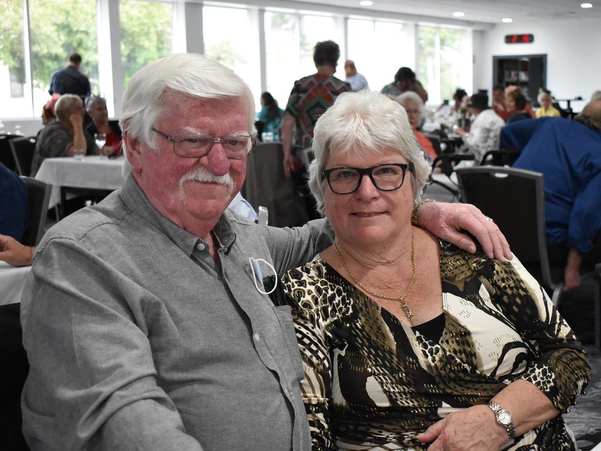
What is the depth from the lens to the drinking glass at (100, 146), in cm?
594.9
